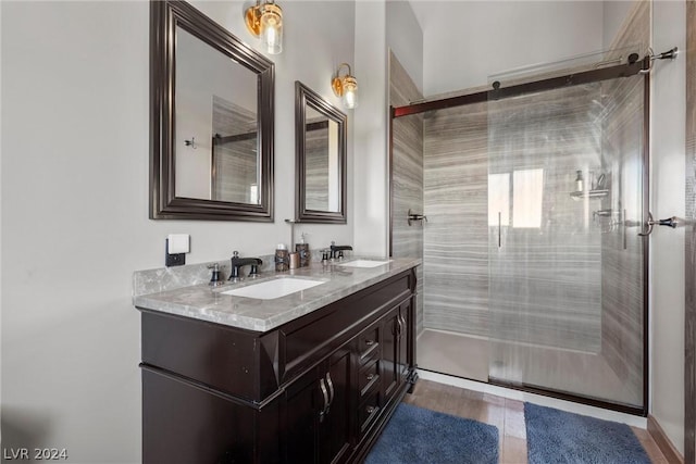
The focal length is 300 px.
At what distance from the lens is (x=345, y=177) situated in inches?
90.4

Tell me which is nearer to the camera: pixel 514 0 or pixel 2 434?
pixel 2 434

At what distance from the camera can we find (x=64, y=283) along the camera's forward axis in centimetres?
86

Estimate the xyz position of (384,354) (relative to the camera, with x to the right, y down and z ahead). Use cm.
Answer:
(19, 64, 160)

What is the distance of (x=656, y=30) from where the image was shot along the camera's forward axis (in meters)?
1.60

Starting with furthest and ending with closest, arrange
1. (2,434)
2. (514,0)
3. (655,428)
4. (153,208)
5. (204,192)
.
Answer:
(514,0)
(655,428)
(204,192)
(153,208)
(2,434)

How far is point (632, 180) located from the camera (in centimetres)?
182

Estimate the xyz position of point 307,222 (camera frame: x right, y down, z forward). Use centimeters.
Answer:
(-25, -6, 187)

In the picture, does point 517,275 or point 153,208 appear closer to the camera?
point 153,208

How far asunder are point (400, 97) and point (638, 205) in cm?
183

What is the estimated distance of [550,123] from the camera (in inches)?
84.9

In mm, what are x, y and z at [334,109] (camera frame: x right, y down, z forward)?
(-97, -876, 2168)

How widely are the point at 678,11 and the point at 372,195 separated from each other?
1.82m

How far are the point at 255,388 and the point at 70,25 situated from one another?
1149mm

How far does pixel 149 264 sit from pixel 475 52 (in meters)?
3.37

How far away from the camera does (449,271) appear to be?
3092 mm

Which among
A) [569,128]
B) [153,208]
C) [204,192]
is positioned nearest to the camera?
[153,208]

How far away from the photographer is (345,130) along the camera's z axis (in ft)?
7.57

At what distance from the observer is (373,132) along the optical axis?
7.85 feet

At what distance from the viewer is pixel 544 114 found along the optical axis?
7.11 ft

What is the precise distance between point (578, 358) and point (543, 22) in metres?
2.85

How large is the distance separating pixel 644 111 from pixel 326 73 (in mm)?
1894
